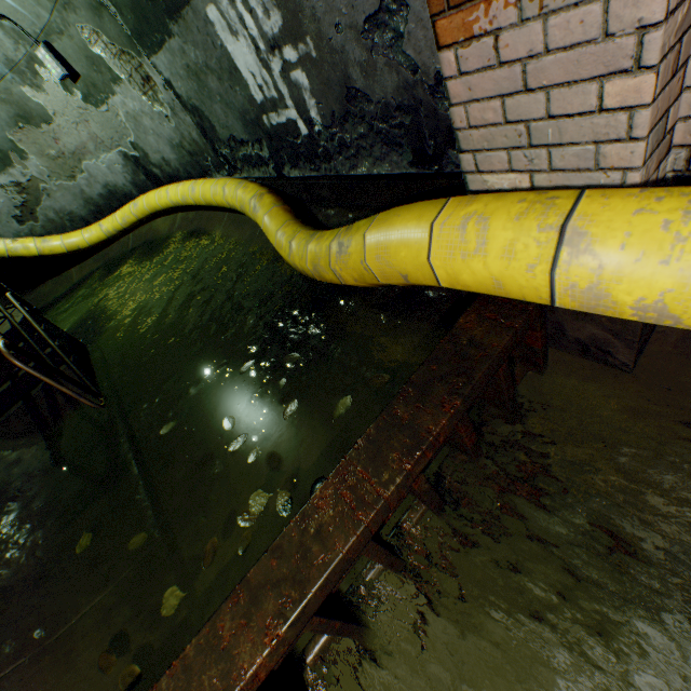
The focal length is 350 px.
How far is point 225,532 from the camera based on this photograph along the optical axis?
2.24 meters

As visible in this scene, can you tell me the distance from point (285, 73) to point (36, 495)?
164 inches

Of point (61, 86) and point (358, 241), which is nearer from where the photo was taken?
point (358, 241)

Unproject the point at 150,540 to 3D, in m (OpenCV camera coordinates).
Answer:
(-1.30, 1.30, 2.30)

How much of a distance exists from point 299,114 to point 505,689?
13.0 feet

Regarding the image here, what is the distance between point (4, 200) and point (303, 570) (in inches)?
378

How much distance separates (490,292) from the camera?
4.53ft

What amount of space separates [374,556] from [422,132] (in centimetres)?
255

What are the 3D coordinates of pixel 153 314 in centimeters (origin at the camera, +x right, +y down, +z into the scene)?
(-283, -45, 510)

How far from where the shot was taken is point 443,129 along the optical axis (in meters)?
2.26

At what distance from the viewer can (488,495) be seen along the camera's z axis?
1.73 m

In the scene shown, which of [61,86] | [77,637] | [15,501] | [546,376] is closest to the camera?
[546,376]

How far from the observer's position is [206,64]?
11.5 feet

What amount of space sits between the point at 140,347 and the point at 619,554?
5.04 metres

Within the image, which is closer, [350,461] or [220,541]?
[350,461]

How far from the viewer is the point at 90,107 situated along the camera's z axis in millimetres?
5883

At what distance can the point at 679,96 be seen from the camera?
43.6 inches

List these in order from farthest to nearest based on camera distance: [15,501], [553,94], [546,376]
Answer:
[15,501]
[546,376]
[553,94]

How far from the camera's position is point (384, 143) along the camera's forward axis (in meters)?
2.69

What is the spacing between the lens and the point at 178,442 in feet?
9.90

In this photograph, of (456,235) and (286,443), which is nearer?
(456,235)

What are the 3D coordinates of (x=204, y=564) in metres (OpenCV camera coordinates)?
(-0.76, 1.18, 1.87)

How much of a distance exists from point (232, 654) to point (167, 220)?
7.55 meters
